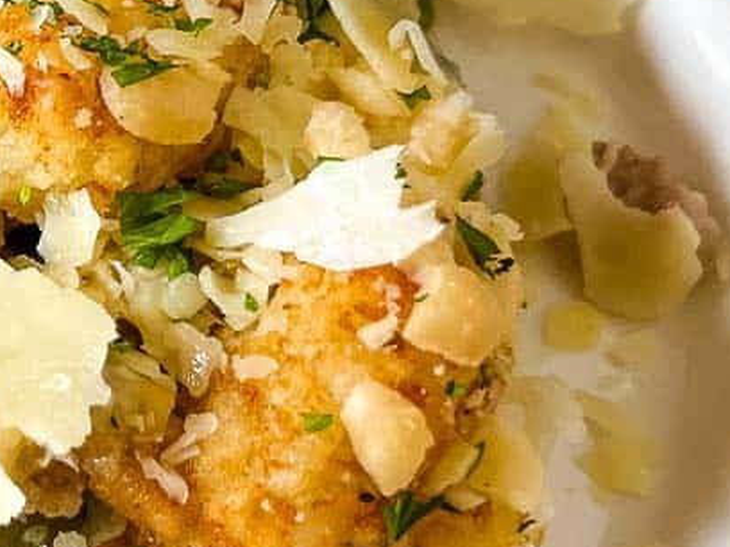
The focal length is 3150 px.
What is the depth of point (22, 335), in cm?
32.0
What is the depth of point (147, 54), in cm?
33.1
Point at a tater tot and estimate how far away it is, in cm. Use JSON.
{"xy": [285, 449], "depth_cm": 32.0}
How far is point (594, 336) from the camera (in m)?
0.36
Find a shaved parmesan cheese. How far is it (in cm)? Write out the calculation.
Position in the image: (335, 217)
Edge pixels: (206, 231), (433, 210)
Size in the image = √((433 - 206)² + (231 - 210)²) = 228 px
Physical size ≈ 2.3 cm
Depth = focal length × physical size / size in the image = 3150 × 2.3 / 228 = 31.8 cm
